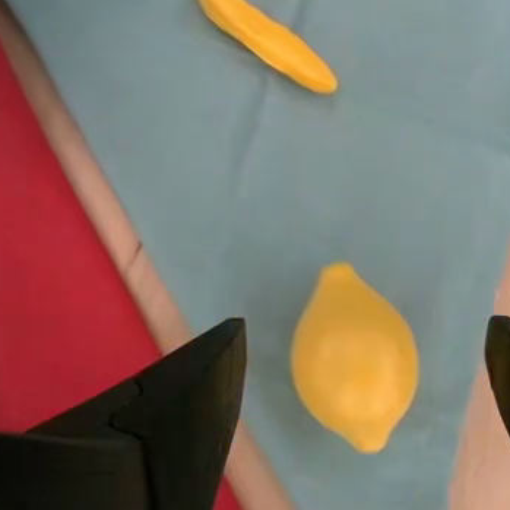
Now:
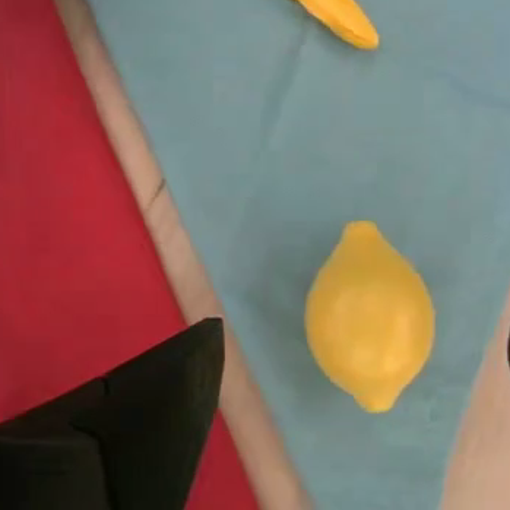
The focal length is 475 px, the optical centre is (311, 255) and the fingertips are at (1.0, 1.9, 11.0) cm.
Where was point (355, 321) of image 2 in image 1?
[340, 365]
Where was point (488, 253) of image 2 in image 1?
[466, 279]
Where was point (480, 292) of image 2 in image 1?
[461, 320]
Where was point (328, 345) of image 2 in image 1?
[314, 392]
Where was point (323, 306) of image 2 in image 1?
[306, 353]
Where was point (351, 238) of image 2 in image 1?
[328, 282]
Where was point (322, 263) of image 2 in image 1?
[302, 309]
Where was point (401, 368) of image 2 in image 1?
[389, 409]
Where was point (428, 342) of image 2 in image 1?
[414, 380]
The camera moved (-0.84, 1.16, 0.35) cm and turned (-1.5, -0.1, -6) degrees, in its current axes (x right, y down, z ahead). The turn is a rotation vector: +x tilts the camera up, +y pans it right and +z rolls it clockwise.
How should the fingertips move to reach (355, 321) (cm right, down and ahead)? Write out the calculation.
Match in image 1: (340, 365)
Lens distortion: small
With the camera's turn undone = (340, 365) rotated by (1.5, 0.1, 6) degrees = (330, 354)
Parallax in y = 354 - 321 = 33 px
Pixels from centre = 354 - 255 = 99 px
Depth = (focal length * move down - pixels from centre * move ahead) / parallax = (475 * 1.16 - 99 * 0.35) / 33 = (551 - 34.65) / 33 = 516.35 / 33 = 15.6 cm
Right of the camera = (x - centre x) * depth / focal length = (355 - 311) * 15.6 / 475 = 1.4 cm
Down from the camera = (y - centre y) * depth / focal length = (321 - 255) * 15.6 / 475 = 2.2 cm
Offset = (right, down, depth) - fingertips = (1.4, 2.2, 15.6) - (1.0, 1.9, 11.0) = (0.4, 0.3, 4.6) cm
Would closing now pinch that exact spot? no
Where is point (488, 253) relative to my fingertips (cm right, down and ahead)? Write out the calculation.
Match in image 1: (466, 279)
Lens distortion: small
With the camera's turn undone = (466, 279) rotated by (1.5, 0.1, 6) degrees = (464, 283)
Parallax in y = 283 - 253 = 30 px
Pixels from centre = 283 - 255 = 28 px
Depth = (focal length * move down - pixels from centre * move ahead) / parallax = (475 * 1.16 - 28 * 0.35) / 30 = (551 - 9.8) / 30 = 541.2 / 30 = 18.0 cm
Right of the camera = (x - centre x) * depth / focal length = (488 - 311) * 18.0 / 475 = 6.7 cm
Down from the camera = (y - centre y) * depth / focal length = (253 - 255) * 18.0 / 475 = -0.1 cm
Offset = (right, down, depth) - fingertips = (6.7, -0.1, 18.0) - (1.0, 1.9, 11.0) = (5.7, -2.0, 7.0) cm
Would closing now pinch that exact spot? no
